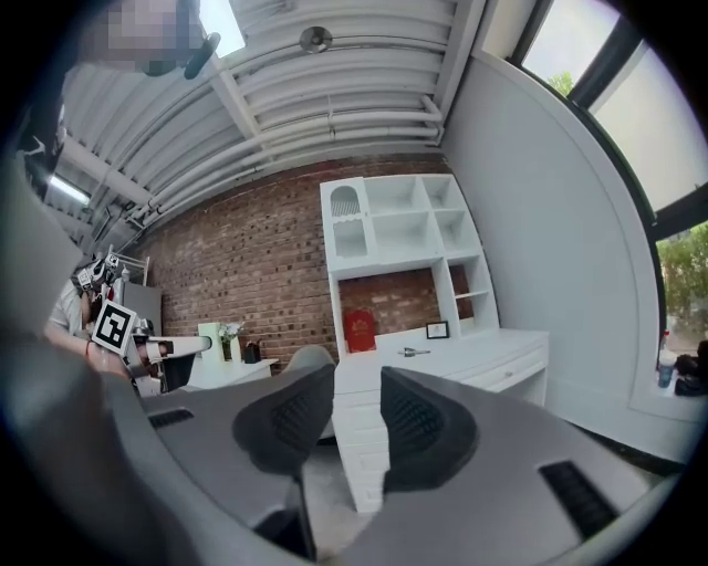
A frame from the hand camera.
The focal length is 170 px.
> which is nearer, the spot at (391, 145) or the spot at (502, 364)
The spot at (502, 364)
> which is nearer, the spot at (308, 407) or the spot at (313, 360)
The spot at (308, 407)
> For this image, determine the depth of the spot at (239, 262).
1328 mm
> Work out how far the spot at (502, 364) is from the spot at (239, 262).
1890 mm
> Using depth, how far is the spot at (364, 130) from the spot at (391, 145)?
339 mm
> What's the depth to the spot at (422, 230)?
1172 mm
> does the spot at (364, 130) sit further than 600 mm away from the lens
Answer yes or no.
Yes
